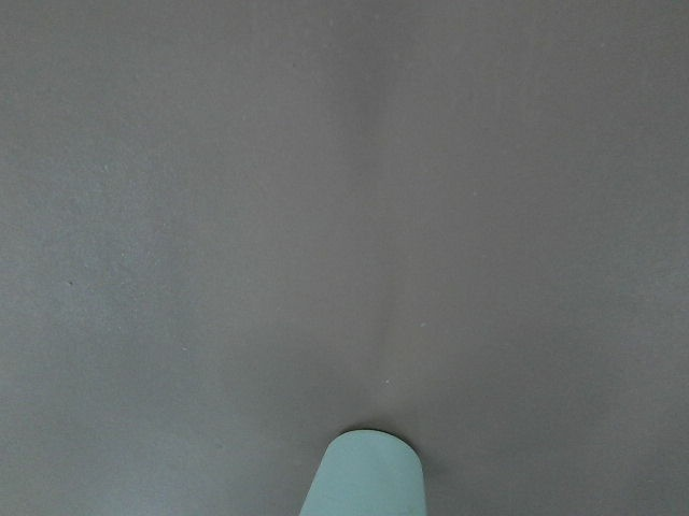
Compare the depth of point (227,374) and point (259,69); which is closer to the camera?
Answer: point (259,69)
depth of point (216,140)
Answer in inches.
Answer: 8.3
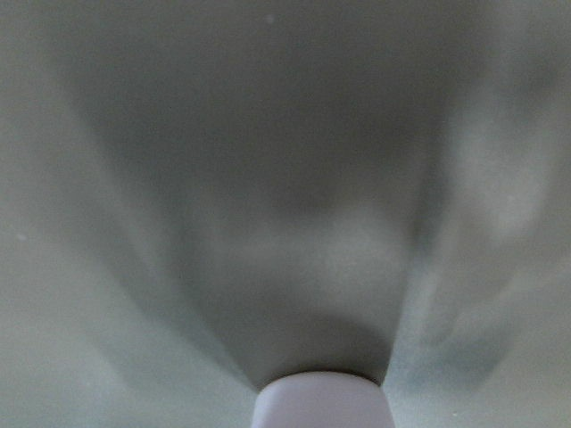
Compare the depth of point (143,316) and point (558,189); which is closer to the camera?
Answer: point (558,189)
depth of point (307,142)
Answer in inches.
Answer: 3.3
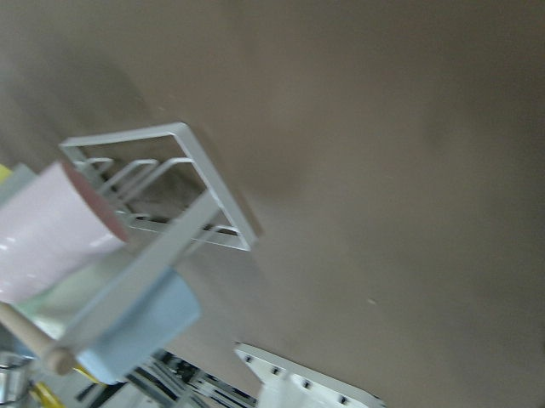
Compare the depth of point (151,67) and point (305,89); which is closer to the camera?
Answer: point (305,89)
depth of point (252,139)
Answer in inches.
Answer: 10.1
